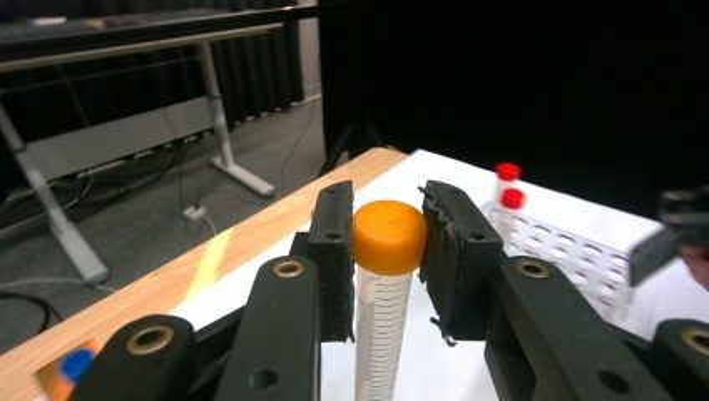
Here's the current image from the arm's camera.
Quick sanity check: the orange cap at 387,236 more than 7.7 inches out from the camera? Write 1 for yes and 0 for no.
=> 0
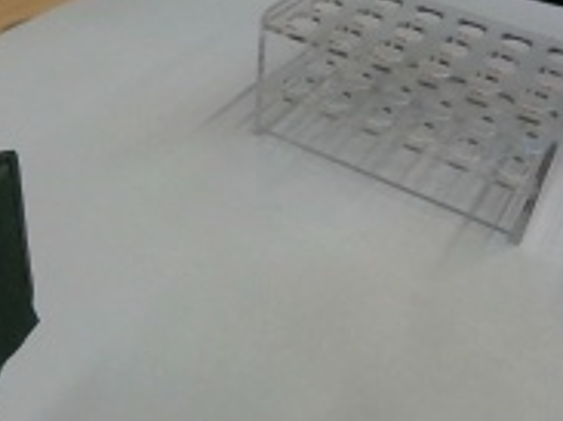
Quick sanity check: the point at 253,62 more than 20 inches out from the camera? Write 1 for yes and 0 for no.
=> 0
